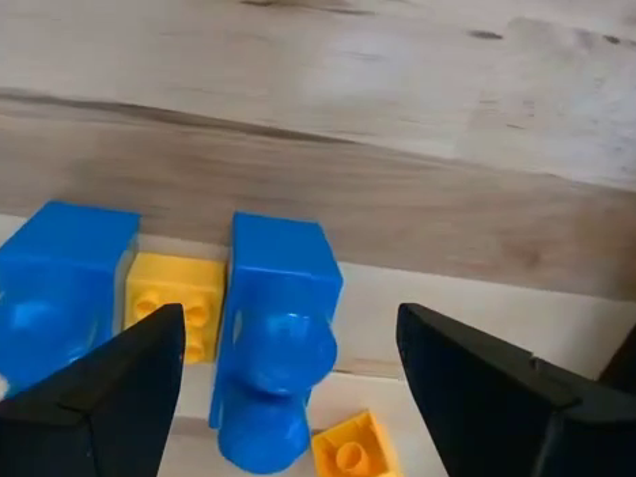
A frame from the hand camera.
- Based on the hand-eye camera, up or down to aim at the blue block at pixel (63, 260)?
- Up, in its own frame.
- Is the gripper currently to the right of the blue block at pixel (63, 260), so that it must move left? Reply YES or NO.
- YES
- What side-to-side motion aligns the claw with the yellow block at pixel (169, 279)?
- About 4 centimetres left.
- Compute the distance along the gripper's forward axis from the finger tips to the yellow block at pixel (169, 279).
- 4 centimetres along the approach axis.
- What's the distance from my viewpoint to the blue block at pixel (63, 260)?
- Close to 12 centimetres.
